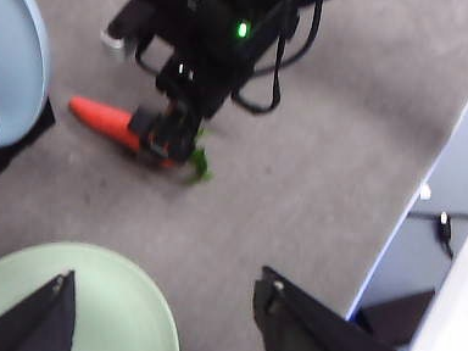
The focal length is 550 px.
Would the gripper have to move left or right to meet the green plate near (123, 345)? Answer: left
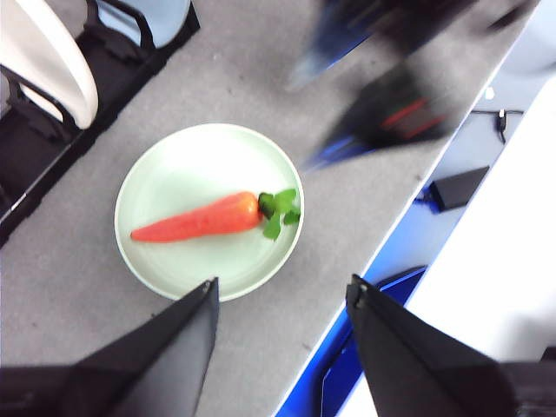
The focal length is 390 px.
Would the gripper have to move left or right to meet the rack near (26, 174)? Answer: left
